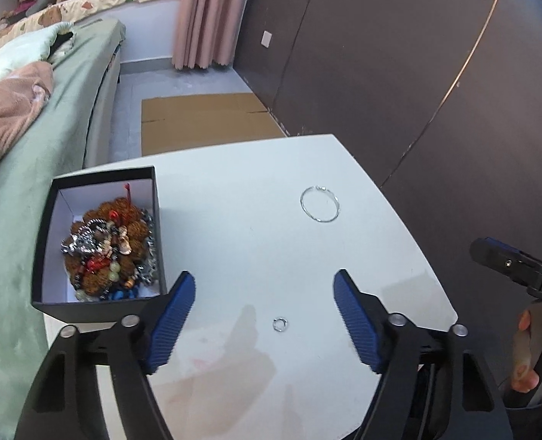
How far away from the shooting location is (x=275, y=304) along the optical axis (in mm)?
206

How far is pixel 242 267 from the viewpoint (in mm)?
219

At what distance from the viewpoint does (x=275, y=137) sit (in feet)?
3.620

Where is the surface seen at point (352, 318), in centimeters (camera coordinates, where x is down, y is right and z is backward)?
(4.0, 3.3, -8.6)

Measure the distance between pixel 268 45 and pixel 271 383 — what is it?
142.0cm

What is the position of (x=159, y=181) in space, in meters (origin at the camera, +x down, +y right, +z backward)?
(-0.044, -0.128, -0.246)

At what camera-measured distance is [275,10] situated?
2.937 feet

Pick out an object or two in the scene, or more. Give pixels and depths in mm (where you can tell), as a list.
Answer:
- black box (98, 243): 163 mm
- small silver ring (280, 324)
- thin wire bangle (319, 204)
- white desk (225, 205): 253 mm

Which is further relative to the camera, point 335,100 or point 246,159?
point 335,100

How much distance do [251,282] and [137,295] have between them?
0.336ft

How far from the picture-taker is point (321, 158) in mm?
343

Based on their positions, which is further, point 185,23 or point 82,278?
point 185,23

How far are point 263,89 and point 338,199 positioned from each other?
46.51 inches

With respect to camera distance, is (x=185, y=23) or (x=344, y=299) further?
(x=185, y=23)

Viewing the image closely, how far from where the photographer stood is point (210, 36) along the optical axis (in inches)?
44.48

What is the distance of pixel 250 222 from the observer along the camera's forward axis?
25.0 cm

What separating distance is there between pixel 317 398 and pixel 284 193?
228 millimetres

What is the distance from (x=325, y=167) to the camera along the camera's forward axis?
1.095 feet
